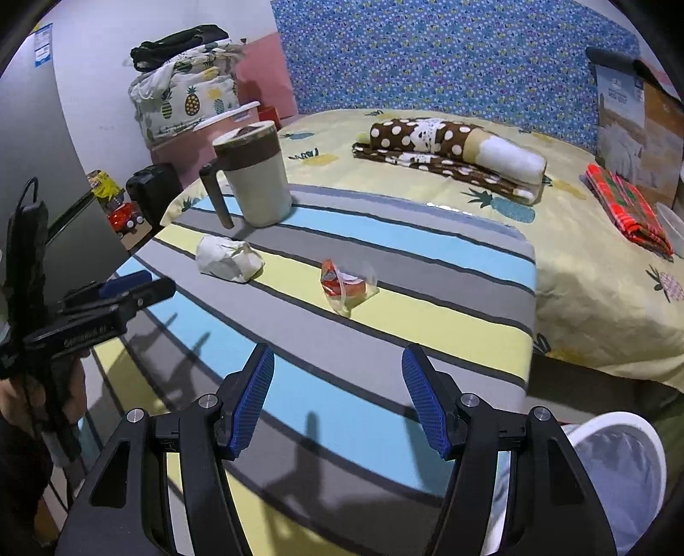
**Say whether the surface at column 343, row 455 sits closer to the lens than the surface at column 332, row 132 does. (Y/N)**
Y

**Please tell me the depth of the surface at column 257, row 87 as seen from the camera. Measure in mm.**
The surface at column 257, row 87 sits 1236mm from the camera.

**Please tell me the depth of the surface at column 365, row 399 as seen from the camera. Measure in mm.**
The camera sees the surface at column 365, row 399 at a depth of 175mm.

